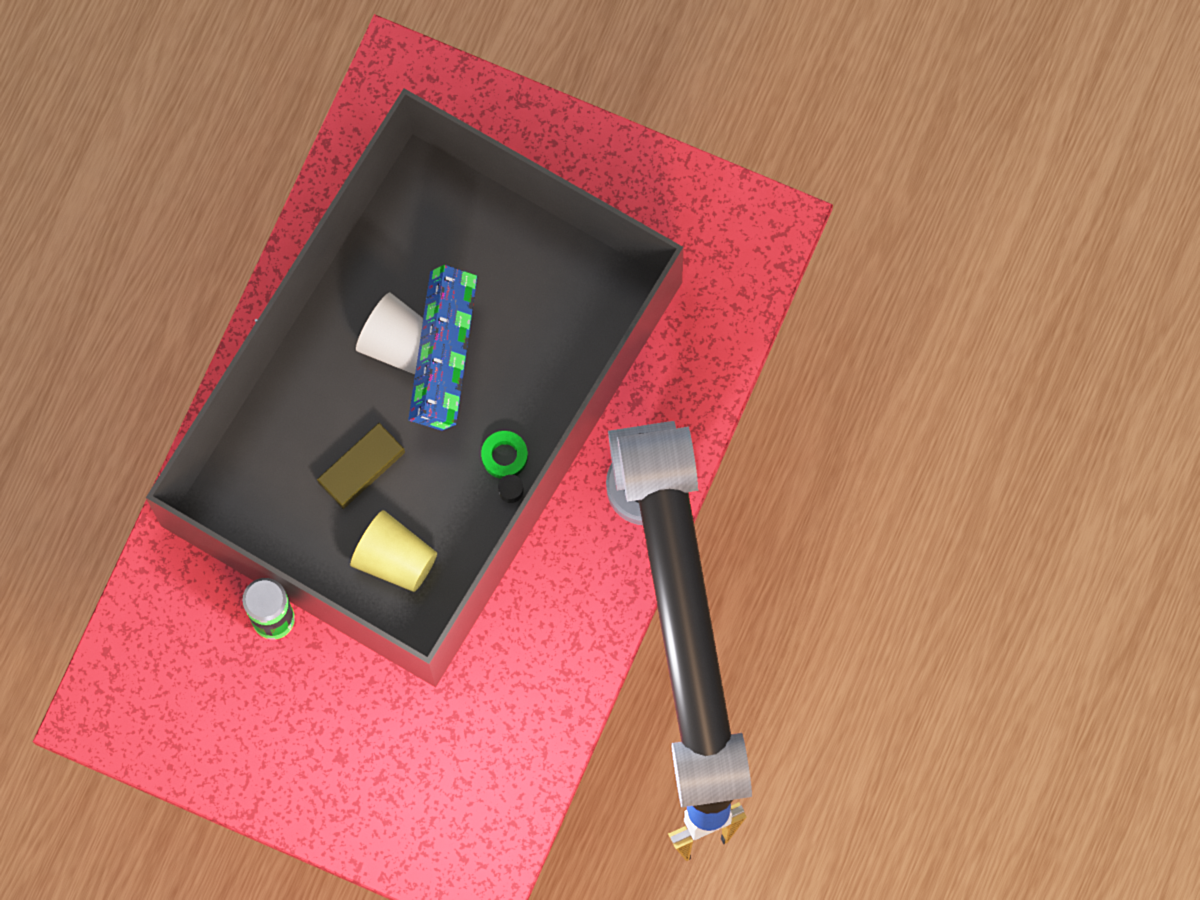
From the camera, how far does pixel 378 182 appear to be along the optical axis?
539.1 cm

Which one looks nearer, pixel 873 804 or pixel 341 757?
pixel 341 757

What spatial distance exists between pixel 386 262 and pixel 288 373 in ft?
0.617

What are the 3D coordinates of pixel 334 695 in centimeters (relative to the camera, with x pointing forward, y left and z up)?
(526.8, 32.7, -30.3)

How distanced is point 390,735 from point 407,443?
0.368 meters

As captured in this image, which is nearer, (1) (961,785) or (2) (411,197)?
(2) (411,197)

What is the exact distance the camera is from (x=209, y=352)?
6.007 meters

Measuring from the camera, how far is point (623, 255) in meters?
5.386

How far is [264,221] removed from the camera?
6.048 meters

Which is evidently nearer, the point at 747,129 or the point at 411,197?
the point at 411,197

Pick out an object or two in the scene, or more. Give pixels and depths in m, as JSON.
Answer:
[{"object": "block", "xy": [361, 465], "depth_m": 5.303}, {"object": "box", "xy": [443, 348], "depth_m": 5.249}]

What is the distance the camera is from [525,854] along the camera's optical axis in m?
5.222

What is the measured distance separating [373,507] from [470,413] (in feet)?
0.557

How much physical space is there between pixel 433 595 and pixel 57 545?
0.856 meters

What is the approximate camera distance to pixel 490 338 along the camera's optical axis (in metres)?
5.364

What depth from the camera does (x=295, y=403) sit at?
5348 millimetres

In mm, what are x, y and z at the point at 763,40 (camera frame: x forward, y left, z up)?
(6101, -234, 585)

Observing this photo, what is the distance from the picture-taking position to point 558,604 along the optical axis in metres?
5.291
